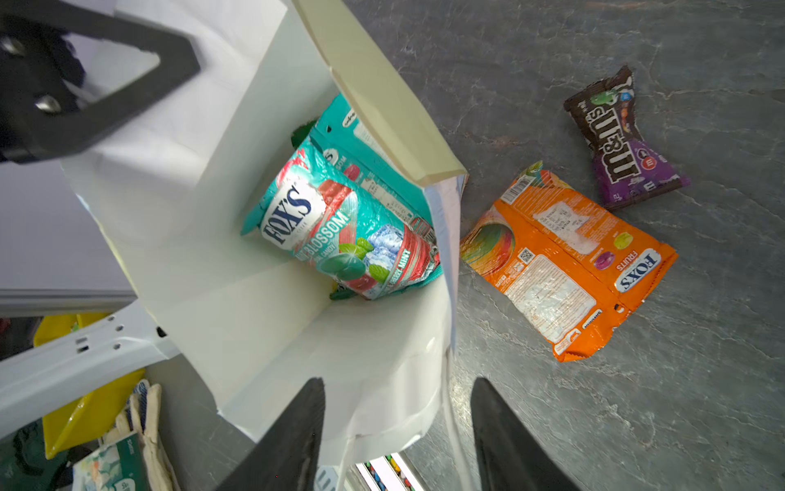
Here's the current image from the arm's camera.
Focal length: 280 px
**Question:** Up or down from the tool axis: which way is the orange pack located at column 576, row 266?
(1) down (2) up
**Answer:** (1) down

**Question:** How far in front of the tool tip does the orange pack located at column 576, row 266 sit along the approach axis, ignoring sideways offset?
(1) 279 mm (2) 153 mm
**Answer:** (2) 153 mm

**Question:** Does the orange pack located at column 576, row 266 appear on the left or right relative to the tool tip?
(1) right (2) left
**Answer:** (1) right

